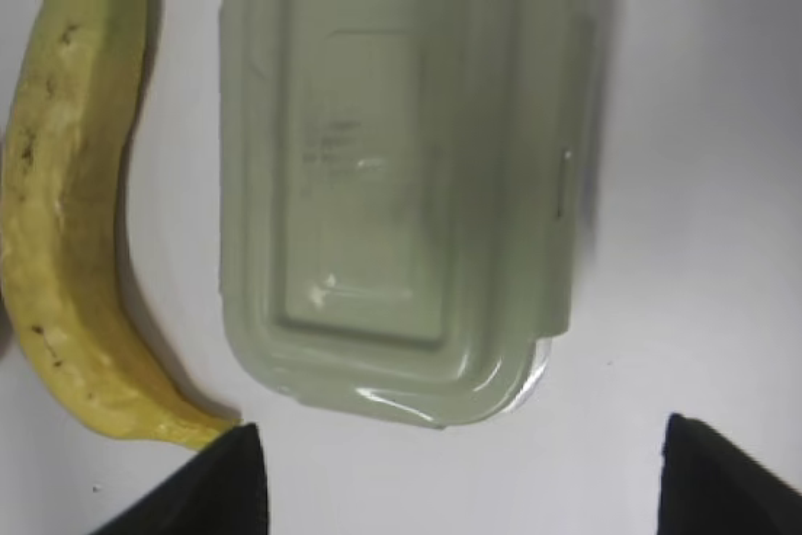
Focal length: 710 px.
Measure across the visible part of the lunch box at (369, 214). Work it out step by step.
Real span ≈ 11.7 cm
Edge pixels: (221, 214), (594, 214)
Span in pixels = 594 - 221 = 373 px
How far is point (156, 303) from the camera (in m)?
0.299
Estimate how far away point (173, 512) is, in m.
0.089
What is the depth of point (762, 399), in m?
0.228
